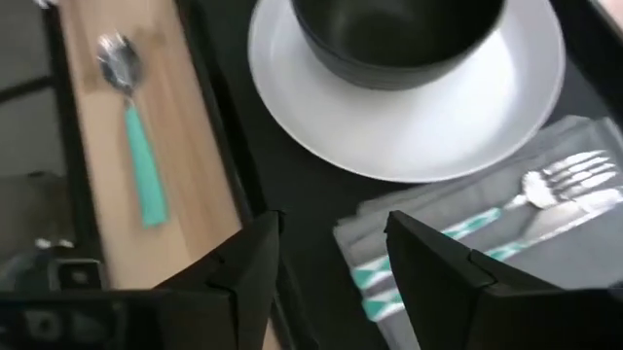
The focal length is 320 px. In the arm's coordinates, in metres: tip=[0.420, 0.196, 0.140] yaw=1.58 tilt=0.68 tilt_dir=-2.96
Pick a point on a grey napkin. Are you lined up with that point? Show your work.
Grey napkin: at (574, 261)
Going straight down, the gripper lands at: (348, 253)
Gap right in the picture ≈ 0.158 m
Gap up in the picture ≈ -0.005 m
Picture right, in the arm's axes = (cos(yaw), sin(yaw)) = (cos(1.58), sin(1.58)) = (-0.009, 1.000)
Picture up, in the arm's axes = (-sin(yaw), cos(yaw)) = (-1.000, -0.009)
Move = gap right · picture right + gap up · picture up = 0.158 · (-0.009, 1.000) + (-0.005) · (-1.000, -0.009) = (0.004, 0.158) m
Target = tip + move = (0.420, 0.196) + (0.004, 0.158) = (0.424, 0.354) m
Length of the move = √(0.004² + 0.158²) = 0.158 m
Lined up (within 0.02 m)? 0.158 ≥ 0.02, so no
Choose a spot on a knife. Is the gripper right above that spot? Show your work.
Knife: at (561, 218)
Going straight down, the gripper lands at: (348, 253)
Gap right in the picture ≈ 0.157 m
Gap up in the picture ≈ 0.026 m
Picture right, in the arm's axes = (cos(yaw), sin(yaw)) = (cos(1.58), sin(1.58)) = (-0.009, 1.000)
Picture up, in the arm's axes = (-sin(yaw), cos(yaw)) = (-1.000, -0.009)
Move = gap right · picture right + gap up · picture up = 0.157 · (-0.009, 1.000) + 0.026 · (-1.000, -0.009) = (-0.027, 0.157) m
Target = tip + move = (0.420, 0.196) + (-0.027, 0.157) = (0.393, 0.353) m
Length of the move = √((-0.027)² + 0.157²) = 0.159 m
Lined up (within 0.02 m)? 0.159 ≥ 0.02, so no
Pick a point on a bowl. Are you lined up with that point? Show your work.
Bowl: at (387, 43)
Going straight down, the gripper lands at: (348, 253)
Gap right in the picture ≈ 0.041 m
Gap up in the picture ≈ 0.181 m
Picture right, in the arm's axes = (cos(yaw), sin(yaw)) = (cos(1.58), sin(1.58)) = (-0.009, 1.000)
Picture up, in the arm's axes = (-sin(yaw), cos(yaw)) = (-1.000, -0.009)
Move = gap right · picture right + gap up · picture up = 0.041 · (-0.009, 1.000) + 0.181 · (-1.000, -0.009) = (-0.181, 0.039) m
Target = tip + move = (0.420, 0.196) + (-0.181, 0.039) = (0.239, 0.235) m
Length of the move = √((-0.181)² + 0.039²) = 0.185 m
Lined up (within 0.02 m)? 0.185 ≥ 0.02, so no
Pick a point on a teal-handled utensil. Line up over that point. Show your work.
Teal-handled utensil: at (118, 57)
Going straight down, the gripper lands at: (348, 253)
Gap right in the picture ≈ -0.221 m
Gap up in the picture ≈ 0.188 m
Picture right, in the arm's axes = (cos(yaw), sin(yaw)) = (cos(1.58), sin(1.58)) = (-0.009, 1.000)
Picture up, in the arm's axes = (-sin(yaw), cos(yaw)) = (-1.000, -0.009)
Move = gap right · picture right + gap up · picture up = -0.221 · (-0.009, 1.000) + 0.188 · (-1.000, -0.009) = (-0.186, -0.223) m
Target = tip + move = (0.420, 0.196) + (-0.186, -0.223) = (0.234, -0.027) m
Length of the move = √((-0.186)² + (-0.223)²) = 0.290 m
Lined up before moving (within 0.02 m)? 0.290 ≥ 0.02, so no
